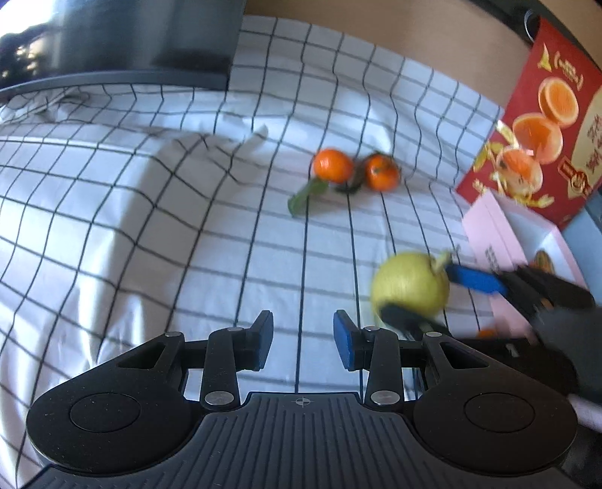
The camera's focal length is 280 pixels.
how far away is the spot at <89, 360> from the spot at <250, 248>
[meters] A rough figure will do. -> Close to 0.16 meters.
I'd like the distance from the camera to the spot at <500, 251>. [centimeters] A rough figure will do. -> Approximately 26 centimeters.
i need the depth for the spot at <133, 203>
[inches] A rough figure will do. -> Close to 8 inches.
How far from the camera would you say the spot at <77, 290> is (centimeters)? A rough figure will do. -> Roughly 16 centimeters from the viewpoint.
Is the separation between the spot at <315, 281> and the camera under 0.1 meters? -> no
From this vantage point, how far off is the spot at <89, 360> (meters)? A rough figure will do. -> It's about 0.14 meters away.
